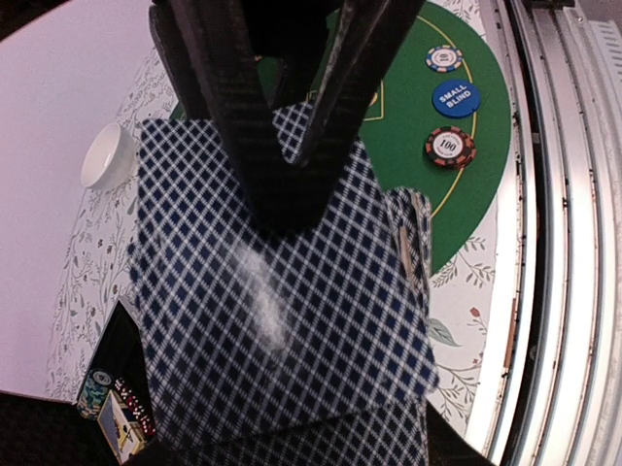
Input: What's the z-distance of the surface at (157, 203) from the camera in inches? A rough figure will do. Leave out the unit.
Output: 3
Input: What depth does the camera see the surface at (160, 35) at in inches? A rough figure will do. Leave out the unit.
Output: 3
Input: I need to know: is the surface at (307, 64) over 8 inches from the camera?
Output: No.
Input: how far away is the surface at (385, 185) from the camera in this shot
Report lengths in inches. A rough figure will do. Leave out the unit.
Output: 11
